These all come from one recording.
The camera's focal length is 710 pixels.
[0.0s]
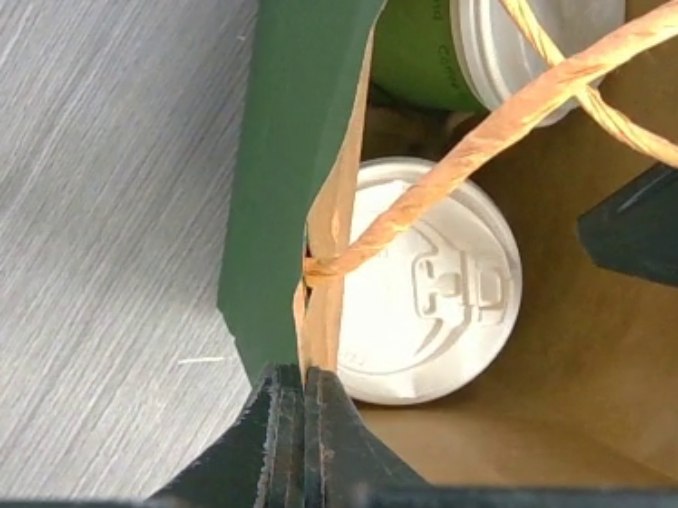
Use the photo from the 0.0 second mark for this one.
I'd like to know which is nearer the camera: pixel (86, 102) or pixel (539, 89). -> pixel (539, 89)
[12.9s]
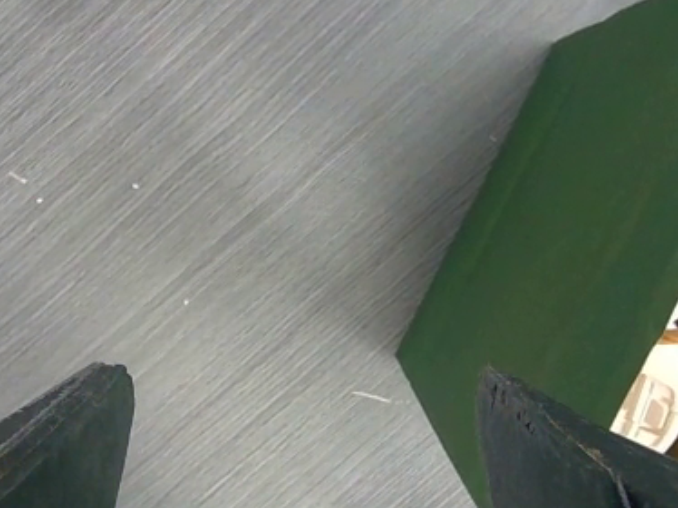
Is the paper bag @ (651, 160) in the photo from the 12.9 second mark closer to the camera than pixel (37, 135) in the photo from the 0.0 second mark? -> yes
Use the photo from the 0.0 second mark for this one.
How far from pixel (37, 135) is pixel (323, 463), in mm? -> 304mm
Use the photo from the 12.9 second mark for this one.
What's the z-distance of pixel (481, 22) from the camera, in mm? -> 417mm
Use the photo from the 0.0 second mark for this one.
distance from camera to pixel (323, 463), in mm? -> 90mm
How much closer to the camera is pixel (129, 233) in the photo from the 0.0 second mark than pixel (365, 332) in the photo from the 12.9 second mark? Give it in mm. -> 65mm
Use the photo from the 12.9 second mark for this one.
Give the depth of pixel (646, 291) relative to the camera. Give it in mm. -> 175mm
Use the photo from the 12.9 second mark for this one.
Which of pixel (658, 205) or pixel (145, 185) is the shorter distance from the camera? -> pixel (658, 205)
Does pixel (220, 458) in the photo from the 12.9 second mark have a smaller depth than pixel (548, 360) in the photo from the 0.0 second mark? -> no
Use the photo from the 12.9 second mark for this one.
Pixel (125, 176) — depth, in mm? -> 409mm
